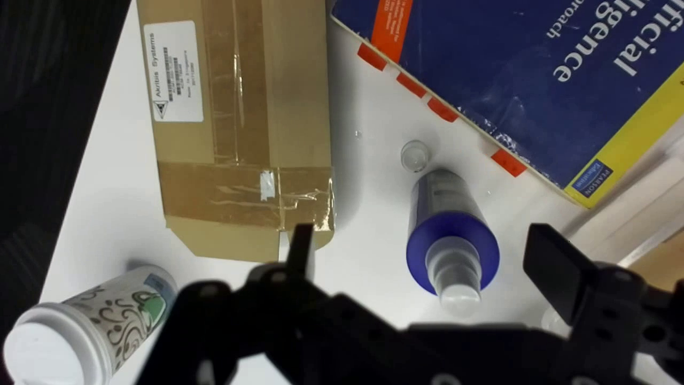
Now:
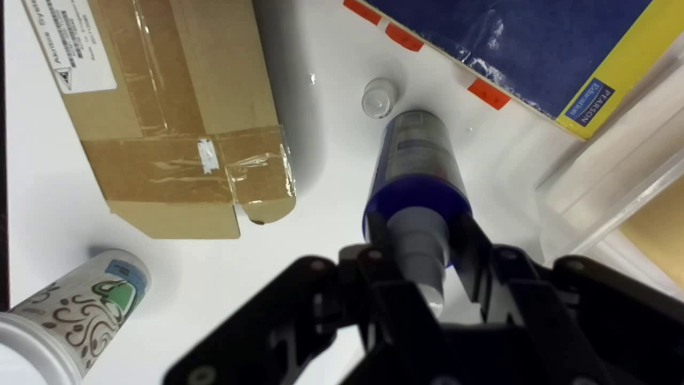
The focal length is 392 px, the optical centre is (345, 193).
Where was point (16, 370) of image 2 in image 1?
[59, 358]
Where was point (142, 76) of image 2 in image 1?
[227, 114]
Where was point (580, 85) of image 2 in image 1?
[584, 163]
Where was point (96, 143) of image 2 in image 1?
[171, 164]
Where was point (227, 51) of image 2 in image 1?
[301, 103]
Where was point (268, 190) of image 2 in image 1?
[312, 221]
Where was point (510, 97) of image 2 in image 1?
[526, 167]
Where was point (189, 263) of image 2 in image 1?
hidden
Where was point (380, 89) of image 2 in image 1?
[417, 148]
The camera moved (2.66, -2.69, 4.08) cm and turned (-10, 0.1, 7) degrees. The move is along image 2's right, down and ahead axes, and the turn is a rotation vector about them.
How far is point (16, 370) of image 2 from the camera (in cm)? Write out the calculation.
Match in image 1: (59, 358)
Lens distortion: small
Without the rotation = (59, 358) rotated by (10, -0.1, -7) degrees = (92, 313)
Shift in x = 92 − 16 = 76 px
Pixels from centre = 92 − 345 = -253 px
Depth = (focal length × move right − pixels from centre × move ahead) / shift = (392 × 2.66 − (-253) × 4.08) / 76 = (1042.72 − (-1032.24)) / 76 = 2074.96 / 76 = 27.3 cm
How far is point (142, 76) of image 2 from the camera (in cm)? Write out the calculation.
Match in image 1: (227, 114)
Lens distortion: small
Without the rotation = (227, 114) rotated by (10, -0.1, -7) degrees = (207, 56)
Shift in x = 207 − 142 = 65 px
Pixels from centre = 207 − 345 = -138 px
Depth = (focal length × move right − pixels from centre × move ahead) / shift = (392 × 2.66 − (-138) × 4.08) / 65 = (1042.72 − (-563.04)) / 65 = 1605.76 / 65 = 24.7 cm
